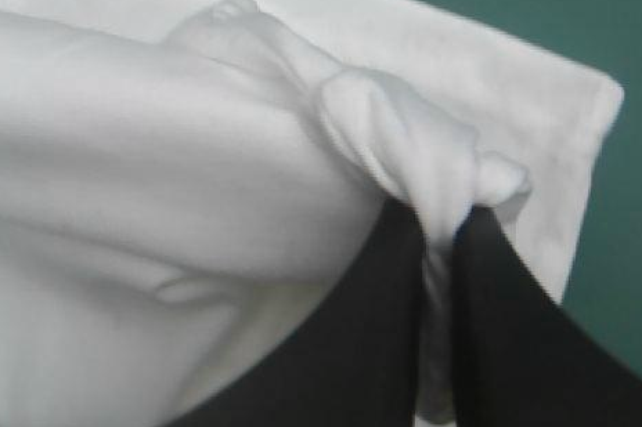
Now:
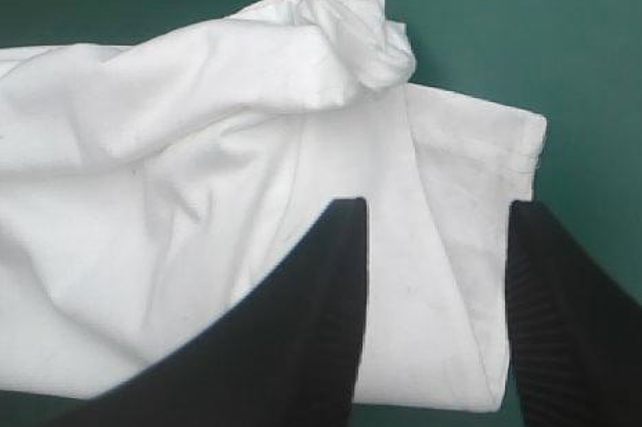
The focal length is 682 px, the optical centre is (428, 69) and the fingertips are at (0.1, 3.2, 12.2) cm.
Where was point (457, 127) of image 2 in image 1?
[505, 84]
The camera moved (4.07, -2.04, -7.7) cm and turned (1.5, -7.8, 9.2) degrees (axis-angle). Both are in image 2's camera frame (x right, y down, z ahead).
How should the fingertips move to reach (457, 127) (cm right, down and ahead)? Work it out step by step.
In image 1: (505, 84)
Lens distortion: small
Corrected for the turn = (505, 84) rotated by (-1.5, 7.8, -9.2) degrees = (604, 82)
Parallax in x = 604 - 457 = 147 px
Pixels from centre = 604 - 428 = 176 px
Depth = (focal length * move right - pixels from centre * move ahead) / parallax = (682 * 4.07 - 176 * (-7.7)) / 147 = (2775.74 - (-1355.2)) / 147 = 4130.94 / 147 = 28.1 cm
Right of the camera = (x - centre x) * depth / focal length = (457 - 428) * 28.1 / 682 = 1.2 cm
Down from the camera = (y - centre y) * depth / focal length = (127 - 69) * 28.1 / 682 = 2.4 cm
Offset = (right, down, depth) - fingertips = (1.2, 2.4, 28.1) - (0.1, 3.2, 12.2) = (1.1, -0.8, 15.9) cm
Between the fingers? no
